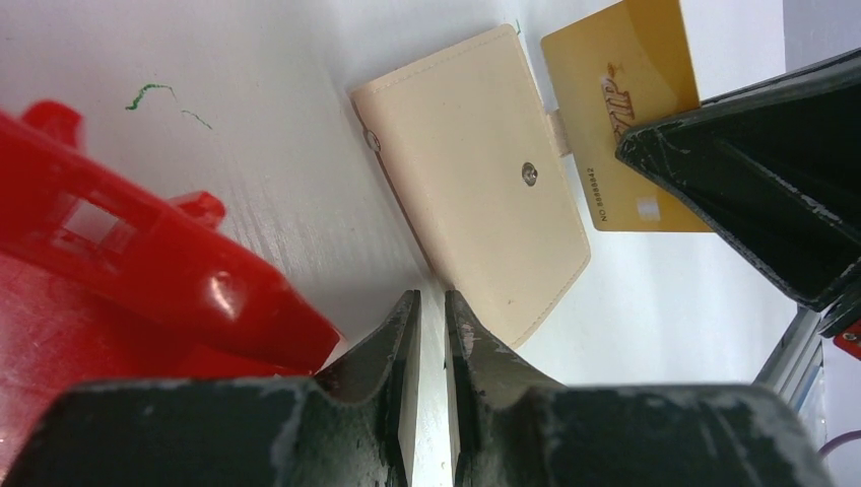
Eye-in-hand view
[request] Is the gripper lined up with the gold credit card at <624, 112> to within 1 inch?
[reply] no
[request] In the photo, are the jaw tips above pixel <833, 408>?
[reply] Yes.
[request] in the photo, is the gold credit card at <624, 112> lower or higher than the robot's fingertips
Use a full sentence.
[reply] The gold credit card at <624, 112> is higher in the photo.
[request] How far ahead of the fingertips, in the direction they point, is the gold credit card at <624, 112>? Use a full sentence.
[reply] The remaining forward travel before the fingers are even with the gold credit card at <624, 112> is 5.7 centimetres.
